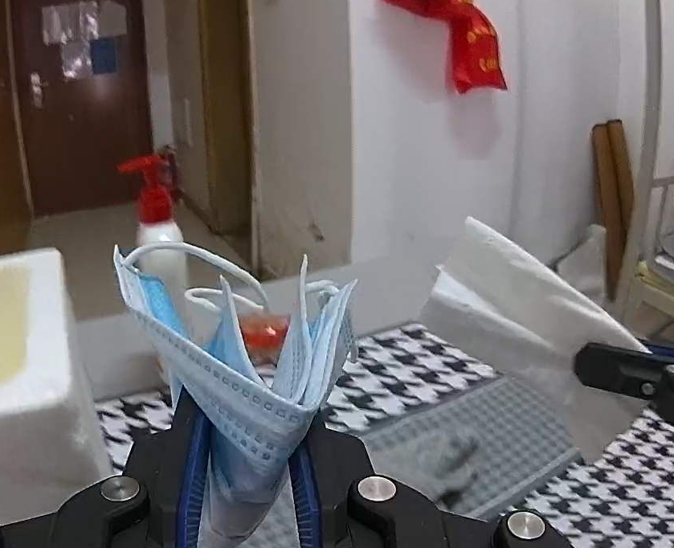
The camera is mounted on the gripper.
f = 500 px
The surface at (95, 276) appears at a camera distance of 7.9 feet.
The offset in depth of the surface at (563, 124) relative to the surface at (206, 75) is -2.2 feet.
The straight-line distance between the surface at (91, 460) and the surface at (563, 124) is 7.1 feet.
